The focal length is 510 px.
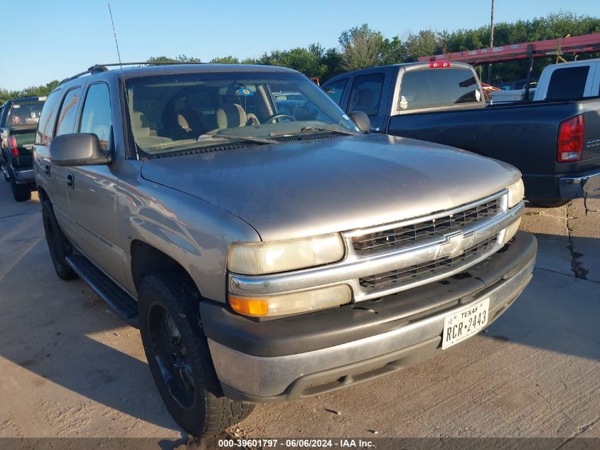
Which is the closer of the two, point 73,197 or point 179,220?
point 179,220

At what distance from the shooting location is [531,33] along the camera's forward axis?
131ft

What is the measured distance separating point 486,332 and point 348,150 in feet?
5.46

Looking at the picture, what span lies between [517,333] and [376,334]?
6.09ft

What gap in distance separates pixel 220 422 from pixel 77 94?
2919mm

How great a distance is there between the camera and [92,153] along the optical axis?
118 inches

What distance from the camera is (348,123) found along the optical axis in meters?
3.81

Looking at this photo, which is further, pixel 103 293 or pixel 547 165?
pixel 547 165

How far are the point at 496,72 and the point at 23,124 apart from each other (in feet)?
98.9

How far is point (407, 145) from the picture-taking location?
3.15 meters

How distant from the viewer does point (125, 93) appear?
3181 millimetres

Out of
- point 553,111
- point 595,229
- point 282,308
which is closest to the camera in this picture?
point 282,308

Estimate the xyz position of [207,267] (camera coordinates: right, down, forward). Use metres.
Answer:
(-0.39, 0.18, 2.16)

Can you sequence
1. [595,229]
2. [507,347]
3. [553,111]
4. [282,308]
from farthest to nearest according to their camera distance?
[595,229], [553,111], [507,347], [282,308]

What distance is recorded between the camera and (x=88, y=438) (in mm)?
2704

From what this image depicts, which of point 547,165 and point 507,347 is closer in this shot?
point 507,347

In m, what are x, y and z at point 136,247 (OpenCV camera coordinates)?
(-0.92, 0.13, 2.91)

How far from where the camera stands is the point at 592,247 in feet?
16.6

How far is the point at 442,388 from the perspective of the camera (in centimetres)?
297

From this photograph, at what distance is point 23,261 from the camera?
591cm

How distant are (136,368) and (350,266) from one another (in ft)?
6.42

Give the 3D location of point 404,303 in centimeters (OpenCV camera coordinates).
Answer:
(46, 34, 224)

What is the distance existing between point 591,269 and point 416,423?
2.77 m
